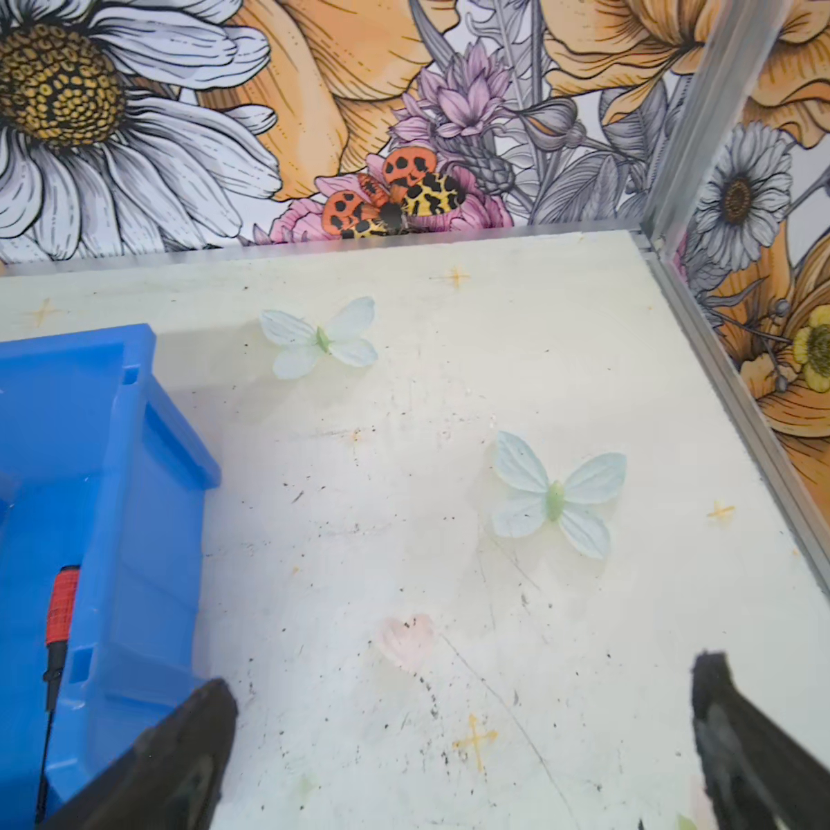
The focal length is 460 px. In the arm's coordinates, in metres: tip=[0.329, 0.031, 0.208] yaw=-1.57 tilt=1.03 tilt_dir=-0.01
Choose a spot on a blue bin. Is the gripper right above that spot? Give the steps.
Blue bin: pixel (3, 462)
Going straight down, the gripper lands at: (448, 732)
Error right in the picture ≈ -0.294 m
Error up in the picture ≈ 0.141 m
Picture right, in the arm's axes = (cos(yaw), sin(yaw)) = (cos(-1.57), sin(-1.57)) = (0.001, -1.000)
Picture up, in the arm's axes = (-sin(yaw), cos(yaw)) = (1.000, 0.001)
Move = error right × picture right + error up × picture up = -0.294 × (0.001, -1.000) + 0.141 × (1.000, 0.001) = (0.141, 0.294) m
New position = tip + move = (0.329, 0.031) + (0.141, 0.294) = (0.470, 0.325) m
Distance to move = √(0.141² + 0.294²) = 0.326 m
Lined up (within 0.02 m)? 0.326 ≥ 0.02, so no
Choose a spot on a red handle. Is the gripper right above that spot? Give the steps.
Red handle: pixel (63, 586)
Going straight down, the gripper lands at: (448, 732)
Error right in the picture ≈ -0.237 m
Error up in the picture ≈ 0.071 m
Picture right, in the arm's axes = (cos(yaw), sin(yaw)) = (cos(-1.57), sin(-1.57)) = (0.001, -1.000)
Picture up, in the arm's axes = (-sin(yaw), cos(yaw)) = (1.000, 0.001)
Move = error right × picture right + error up × picture up = -0.237 × (0.001, -1.000) + 0.071 × (1.000, 0.001) = (0.071, 0.237) m
New position = tip + move = (0.329, 0.031) + (0.071, 0.237) = (0.400, 0.268) m
Distance to move = √(0.071² + 0.237²) = 0.247 m
Lined up (within 0.02 m)? 0.247 ≥ 0.02, so no
